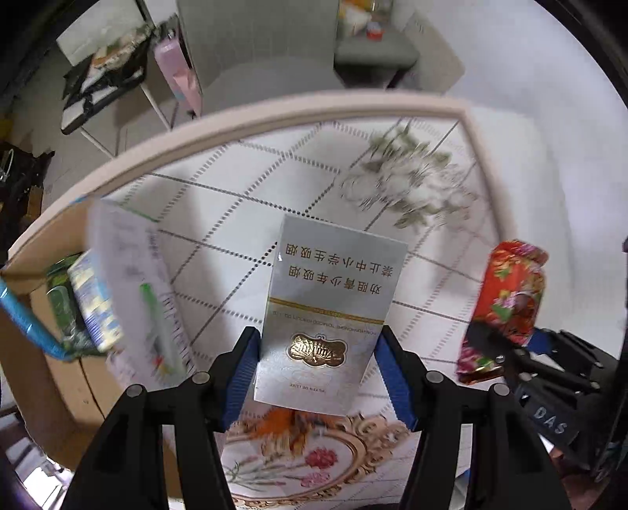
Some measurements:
<question>Locate a silver-white pack and estimate the distance from the camera (millimetres).</question>
<answer>(330, 306), 99 mm</answer>
<question>Say whether the spot at (278, 448) sits closer to the lens than the spot at (340, 274) does. Answer yes or no.</question>
<answer>no</answer>
<question>distance from the spot at (413, 265) to the red pack @ (506, 298)? Answer in a sentence.</question>
<answer>It's about 115 mm.</answer>
<question>Depth to the spot at (482, 110), please. Tell me briefly.</question>
<answer>Depth: 243 mm.</answer>
